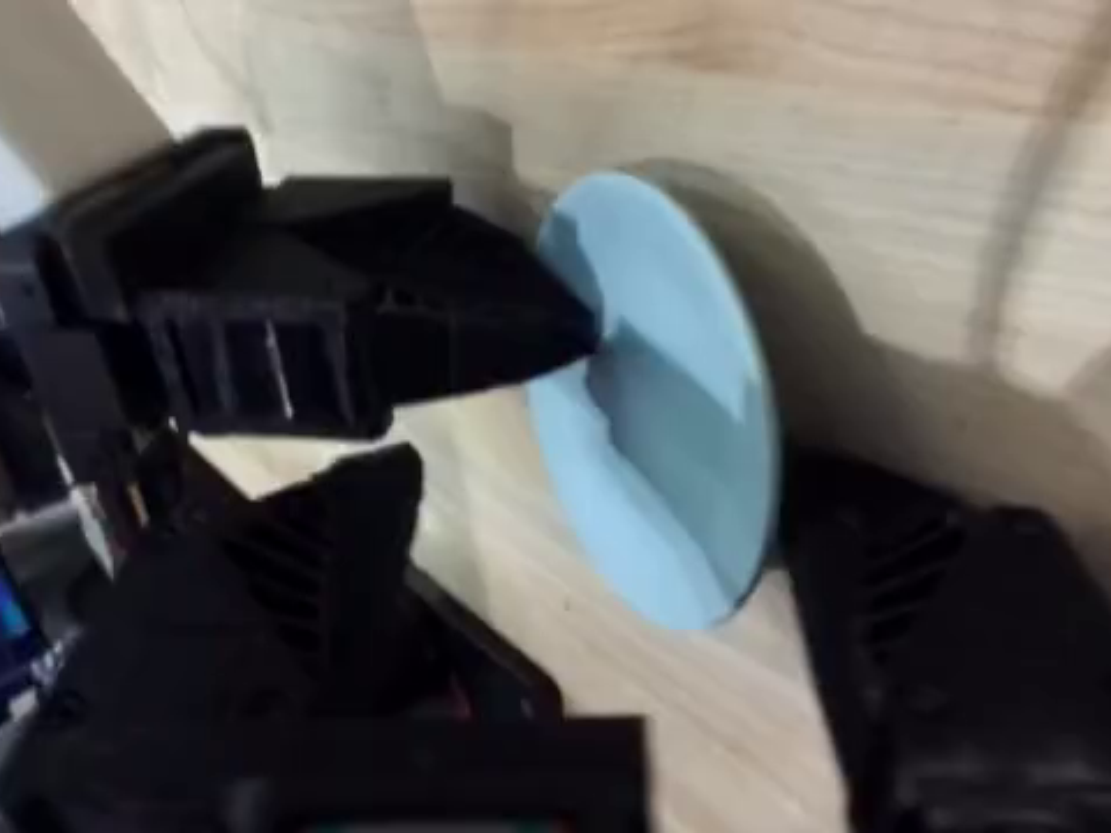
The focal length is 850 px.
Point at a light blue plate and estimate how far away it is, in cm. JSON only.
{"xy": [656, 415], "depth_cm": 21.2}
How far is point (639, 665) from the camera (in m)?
0.297
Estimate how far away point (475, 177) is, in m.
0.258
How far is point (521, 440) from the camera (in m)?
0.297
